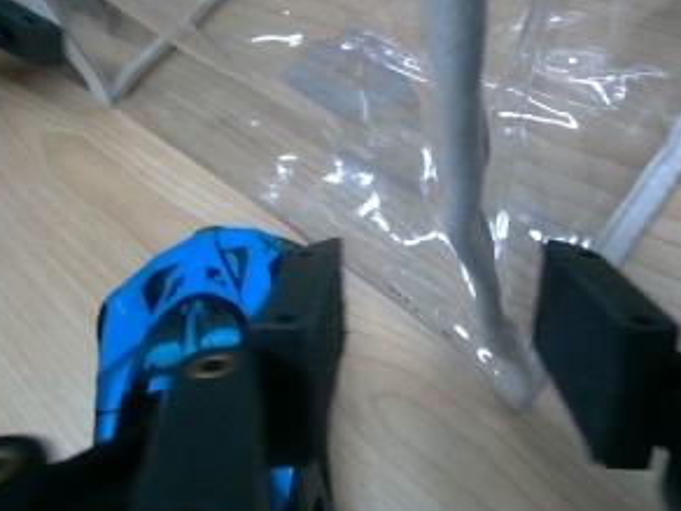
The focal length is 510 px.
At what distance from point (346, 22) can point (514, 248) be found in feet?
0.486

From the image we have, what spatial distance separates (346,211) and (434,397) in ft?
0.257

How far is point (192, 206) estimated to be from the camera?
0.221 meters

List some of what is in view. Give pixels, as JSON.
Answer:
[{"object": "upright binding strip", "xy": [462, 155]}]

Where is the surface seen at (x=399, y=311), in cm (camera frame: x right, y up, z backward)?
(2.0, -1.9, -16.9)

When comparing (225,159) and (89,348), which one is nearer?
(89,348)

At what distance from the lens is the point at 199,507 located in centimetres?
4.9

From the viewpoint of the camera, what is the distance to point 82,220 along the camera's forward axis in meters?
0.237

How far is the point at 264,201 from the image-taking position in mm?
210

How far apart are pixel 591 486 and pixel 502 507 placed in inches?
0.95

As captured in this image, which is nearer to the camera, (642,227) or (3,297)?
(642,227)

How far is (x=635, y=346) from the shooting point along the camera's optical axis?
6.6 cm

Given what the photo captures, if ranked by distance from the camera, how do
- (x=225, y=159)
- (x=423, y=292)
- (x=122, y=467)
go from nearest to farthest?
(x=122, y=467) → (x=423, y=292) → (x=225, y=159)

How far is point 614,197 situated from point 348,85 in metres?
0.122

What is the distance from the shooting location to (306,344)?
0.243 feet

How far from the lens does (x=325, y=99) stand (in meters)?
0.227

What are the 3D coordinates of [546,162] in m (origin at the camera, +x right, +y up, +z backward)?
(0.075, 0.034, -0.178)

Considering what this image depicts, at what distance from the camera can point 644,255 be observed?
15.1cm
